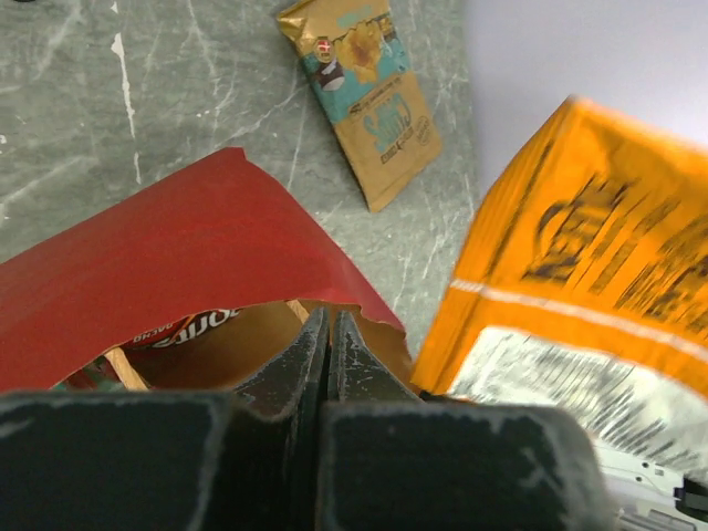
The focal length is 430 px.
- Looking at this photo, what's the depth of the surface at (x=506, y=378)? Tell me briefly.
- Approximately 23 cm.
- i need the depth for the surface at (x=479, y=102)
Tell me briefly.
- Roughly 84 cm.
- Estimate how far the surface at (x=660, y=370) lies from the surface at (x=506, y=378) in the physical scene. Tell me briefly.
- That's roughly 7 cm.
